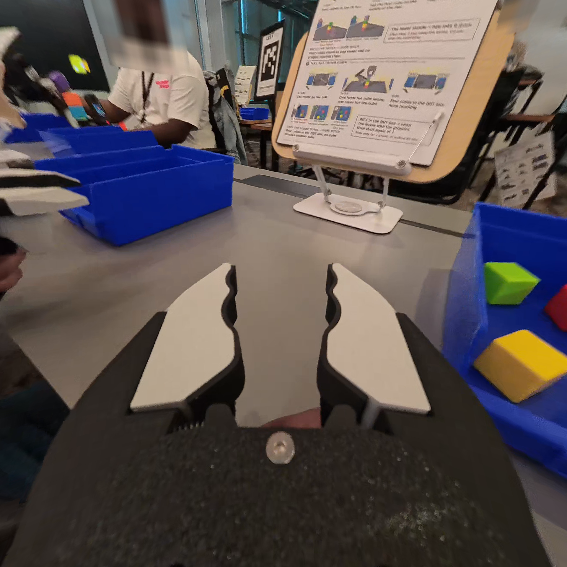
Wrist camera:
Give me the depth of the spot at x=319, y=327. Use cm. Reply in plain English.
The depth of the spot at x=319, y=327 is 27.4 centimetres.
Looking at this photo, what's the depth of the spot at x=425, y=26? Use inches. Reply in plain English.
The distance from the camera to the spot at x=425, y=26 is 14.4 inches.
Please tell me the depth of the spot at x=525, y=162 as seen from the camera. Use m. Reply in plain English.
The distance from the camera to the spot at x=525, y=162 is 1.696 metres.
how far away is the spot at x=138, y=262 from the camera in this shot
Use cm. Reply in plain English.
The spot at x=138, y=262 has a depth from the camera of 36.1 centimetres.
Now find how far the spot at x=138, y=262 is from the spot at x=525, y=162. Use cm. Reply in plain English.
The spot at x=525, y=162 and the spot at x=138, y=262 are 250.3 centimetres apart.
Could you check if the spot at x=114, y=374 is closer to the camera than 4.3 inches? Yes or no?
Yes.
